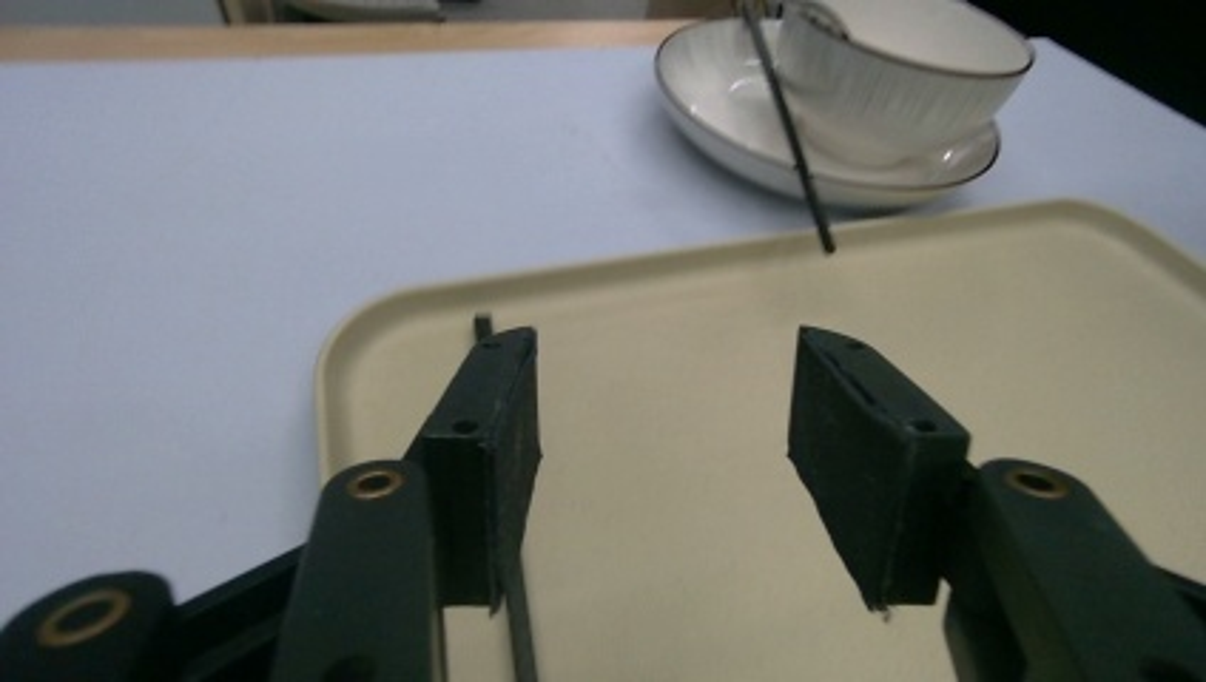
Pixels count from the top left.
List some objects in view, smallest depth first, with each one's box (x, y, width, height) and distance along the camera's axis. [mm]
1. beige tray: [316, 202, 890, 480], 177 mm
2. black chopstick: [740, 0, 96, 253], 249 mm
3. white bowl: [777, 0, 255, 165], 263 mm
4. white plate: [654, 20, 347, 190], 355 mm

